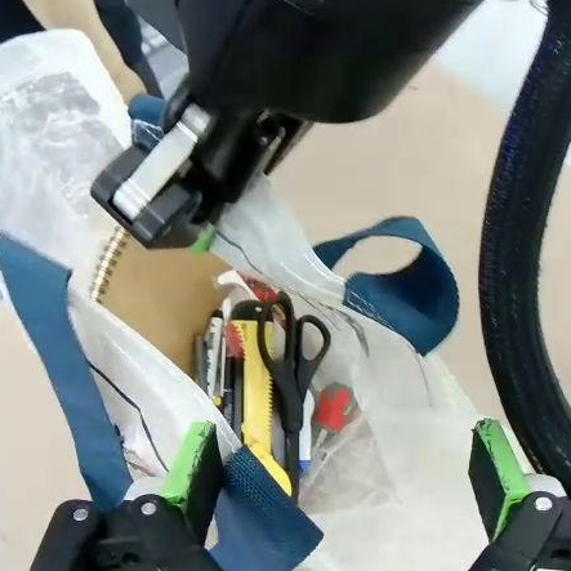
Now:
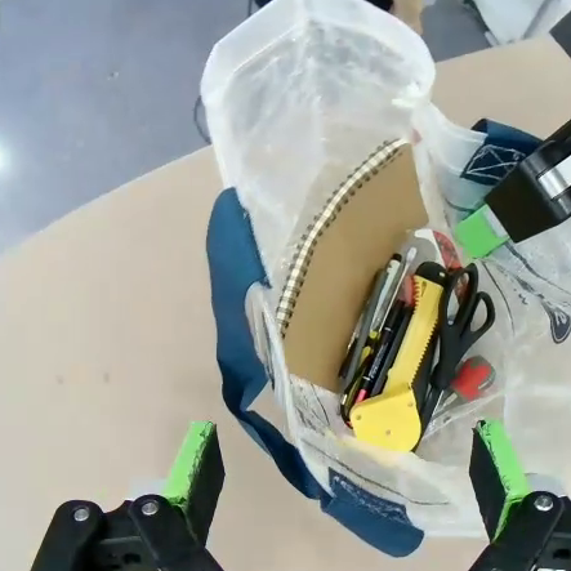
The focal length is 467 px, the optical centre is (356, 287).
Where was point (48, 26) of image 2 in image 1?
out of view
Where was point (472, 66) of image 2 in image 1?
hidden
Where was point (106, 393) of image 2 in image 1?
[9, 558]
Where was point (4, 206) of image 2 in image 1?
out of view
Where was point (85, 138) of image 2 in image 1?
out of view
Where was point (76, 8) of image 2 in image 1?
out of view
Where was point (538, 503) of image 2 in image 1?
on the gripper
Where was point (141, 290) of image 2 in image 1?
[1, 449]
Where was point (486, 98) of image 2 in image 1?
hidden
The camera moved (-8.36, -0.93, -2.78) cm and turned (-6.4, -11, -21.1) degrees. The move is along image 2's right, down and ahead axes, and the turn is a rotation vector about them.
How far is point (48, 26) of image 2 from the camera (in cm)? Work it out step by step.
In image 1: out of view, so can't triangulate
Estimated depth ≈ 154.3 cm
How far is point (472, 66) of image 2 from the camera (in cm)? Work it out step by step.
In image 1: hidden, so can't triangulate
Estimated depth ≈ 55.9 cm
